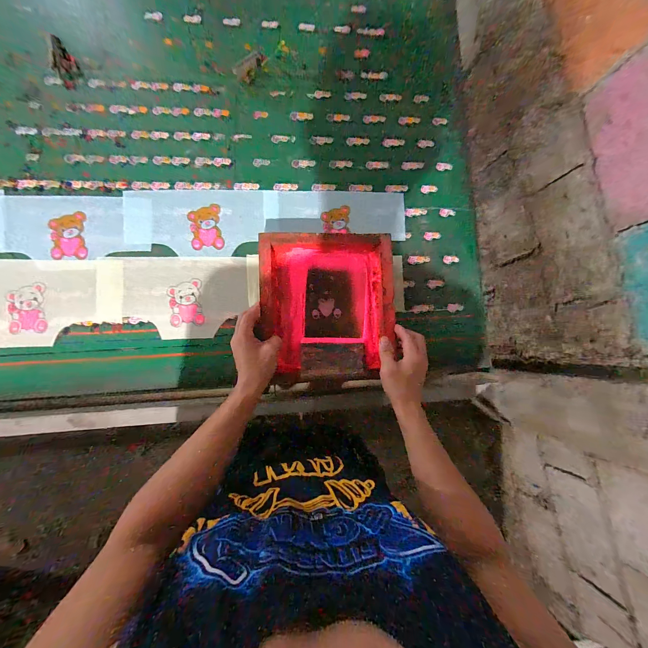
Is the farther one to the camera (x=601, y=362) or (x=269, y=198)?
(x=601, y=362)

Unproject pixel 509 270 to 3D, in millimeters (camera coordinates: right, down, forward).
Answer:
(758, -219, 1137)

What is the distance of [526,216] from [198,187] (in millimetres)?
1104

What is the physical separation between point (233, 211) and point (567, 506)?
5.028 feet

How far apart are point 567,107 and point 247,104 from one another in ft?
3.035

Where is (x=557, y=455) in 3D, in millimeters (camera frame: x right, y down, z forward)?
(911, 514, 1083)

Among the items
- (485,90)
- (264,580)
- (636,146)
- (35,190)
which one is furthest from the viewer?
(485,90)

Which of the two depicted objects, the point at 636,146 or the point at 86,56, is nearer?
the point at 86,56

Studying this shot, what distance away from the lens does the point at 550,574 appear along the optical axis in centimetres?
113.0

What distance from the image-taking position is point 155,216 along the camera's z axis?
1.718 feet

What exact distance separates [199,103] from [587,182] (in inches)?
40.76

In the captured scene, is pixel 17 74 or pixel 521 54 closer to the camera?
pixel 17 74

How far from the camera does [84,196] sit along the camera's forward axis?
0.511 meters

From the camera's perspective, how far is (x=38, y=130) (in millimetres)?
510

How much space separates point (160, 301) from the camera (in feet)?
1.677

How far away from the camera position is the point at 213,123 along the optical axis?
1.805ft

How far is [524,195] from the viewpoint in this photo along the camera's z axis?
3.314 ft

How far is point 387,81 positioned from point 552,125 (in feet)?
2.104

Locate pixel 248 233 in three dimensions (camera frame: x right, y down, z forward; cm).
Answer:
(-14.8, -17.7, 54.2)

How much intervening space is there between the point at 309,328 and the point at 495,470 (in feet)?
4.596

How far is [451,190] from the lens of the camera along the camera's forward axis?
0.587 m

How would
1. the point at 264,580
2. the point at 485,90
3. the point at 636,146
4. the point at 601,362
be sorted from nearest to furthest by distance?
1. the point at 264,580
2. the point at 636,146
3. the point at 601,362
4. the point at 485,90

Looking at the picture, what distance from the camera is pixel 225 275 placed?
1.742 ft
